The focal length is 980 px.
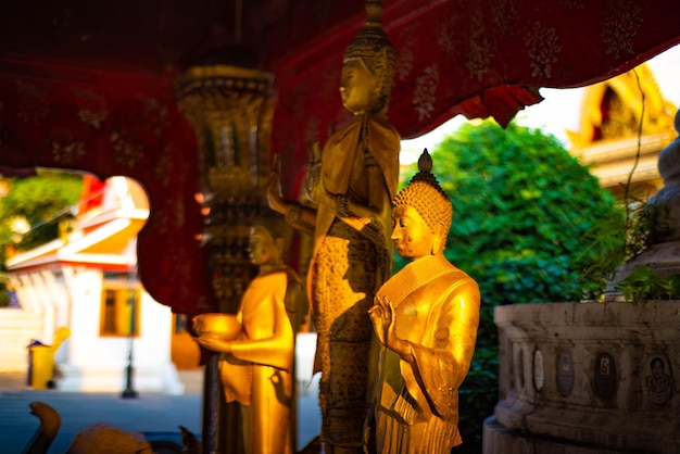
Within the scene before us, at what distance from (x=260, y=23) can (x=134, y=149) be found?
112 centimetres

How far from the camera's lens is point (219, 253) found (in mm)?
5496

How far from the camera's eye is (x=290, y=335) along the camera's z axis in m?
4.12

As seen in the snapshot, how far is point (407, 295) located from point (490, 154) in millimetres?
4540

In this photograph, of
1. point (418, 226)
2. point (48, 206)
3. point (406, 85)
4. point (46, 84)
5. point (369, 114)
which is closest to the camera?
point (418, 226)

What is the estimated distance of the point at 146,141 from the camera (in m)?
6.18

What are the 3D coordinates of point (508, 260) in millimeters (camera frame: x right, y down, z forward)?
(1124, 220, 6504)

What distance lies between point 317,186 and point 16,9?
277 centimetres

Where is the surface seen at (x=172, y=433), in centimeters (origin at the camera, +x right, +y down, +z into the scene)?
(-113, 139, 656)

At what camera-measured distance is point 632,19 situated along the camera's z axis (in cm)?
326

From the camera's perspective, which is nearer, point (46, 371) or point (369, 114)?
point (369, 114)

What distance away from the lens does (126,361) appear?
507 inches

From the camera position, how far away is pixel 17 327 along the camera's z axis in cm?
759

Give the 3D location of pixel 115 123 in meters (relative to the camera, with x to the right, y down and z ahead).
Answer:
(-1.40, -0.65, 6.10)

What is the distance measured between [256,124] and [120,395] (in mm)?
5655

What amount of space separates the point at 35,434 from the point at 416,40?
8.53 feet

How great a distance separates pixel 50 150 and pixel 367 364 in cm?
305

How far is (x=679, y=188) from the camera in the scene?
4164mm

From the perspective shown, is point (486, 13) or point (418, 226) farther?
point (486, 13)

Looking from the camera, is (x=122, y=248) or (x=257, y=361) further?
(x=122, y=248)

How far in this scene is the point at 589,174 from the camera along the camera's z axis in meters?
7.35

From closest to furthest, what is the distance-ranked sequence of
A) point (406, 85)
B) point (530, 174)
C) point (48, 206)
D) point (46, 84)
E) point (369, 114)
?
point (369, 114) → point (406, 85) → point (46, 84) → point (530, 174) → point (48, 206)

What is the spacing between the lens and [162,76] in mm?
6137
